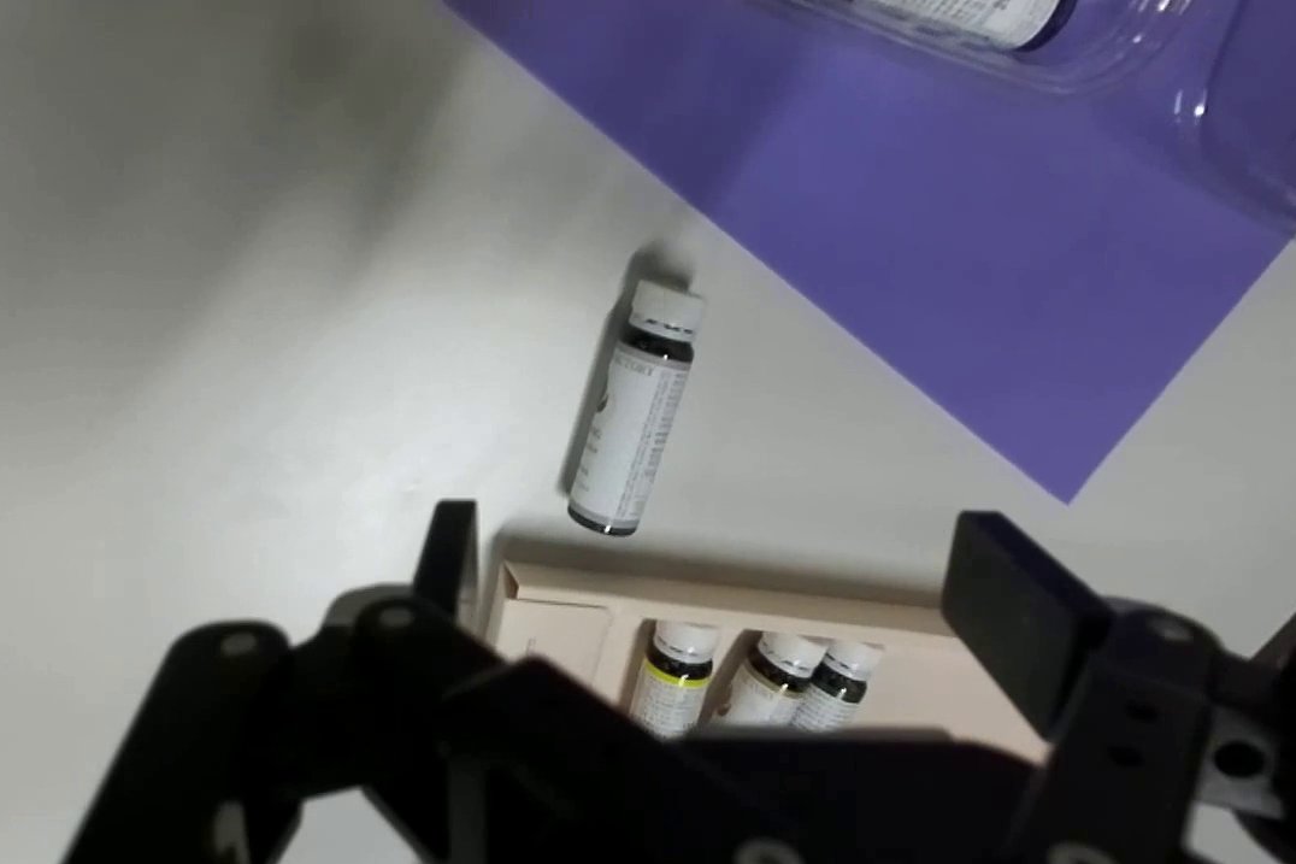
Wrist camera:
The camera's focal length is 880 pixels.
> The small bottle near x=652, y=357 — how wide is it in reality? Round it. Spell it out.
two centimetres
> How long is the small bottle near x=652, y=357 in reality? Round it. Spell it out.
eight centimetres
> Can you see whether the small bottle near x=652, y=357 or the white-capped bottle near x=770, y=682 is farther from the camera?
the white-capped bottle
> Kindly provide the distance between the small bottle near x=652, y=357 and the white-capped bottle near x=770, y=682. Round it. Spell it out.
thirteen centimetres
